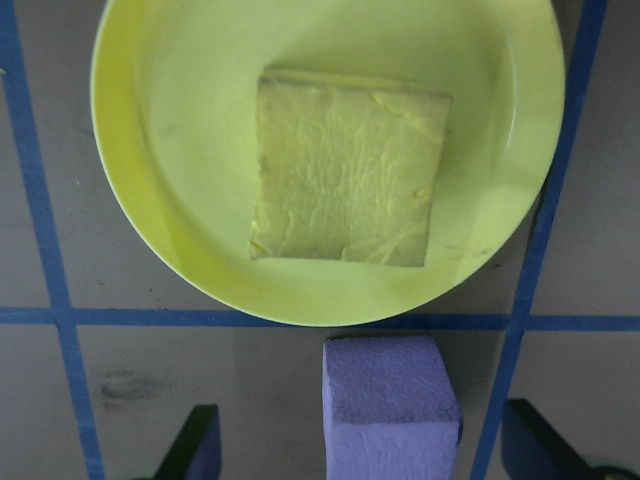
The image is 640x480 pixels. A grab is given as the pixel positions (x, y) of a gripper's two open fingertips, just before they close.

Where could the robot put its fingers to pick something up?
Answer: [[233, 151], [446, 165]]

